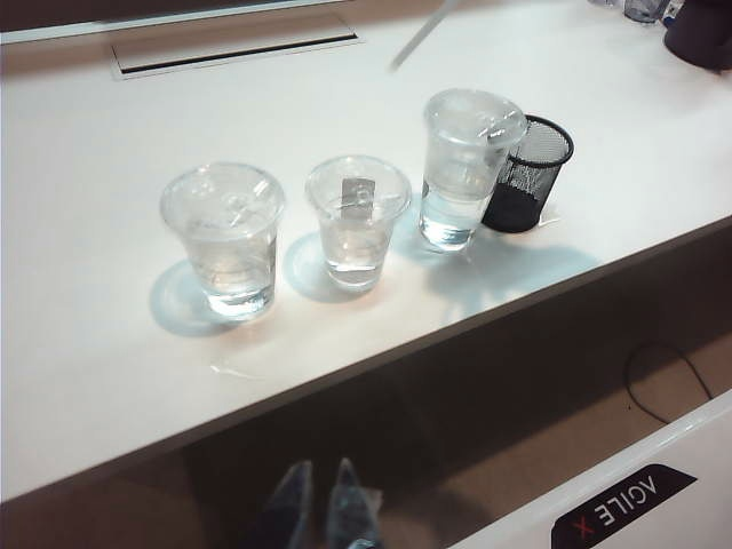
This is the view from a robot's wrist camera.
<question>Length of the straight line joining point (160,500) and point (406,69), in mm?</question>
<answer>Somewhere around 956 mm.</answer>
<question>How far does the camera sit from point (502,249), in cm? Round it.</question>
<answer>The camera is 58 cm from point (502,249).</answer>
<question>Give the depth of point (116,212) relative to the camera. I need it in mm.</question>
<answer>Close to 569 mm.</answer>
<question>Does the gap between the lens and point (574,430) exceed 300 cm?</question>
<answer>no</answer>
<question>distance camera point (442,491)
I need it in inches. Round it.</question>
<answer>Roughly 44 in.</answer>
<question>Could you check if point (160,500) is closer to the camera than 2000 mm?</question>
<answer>yes</answer>
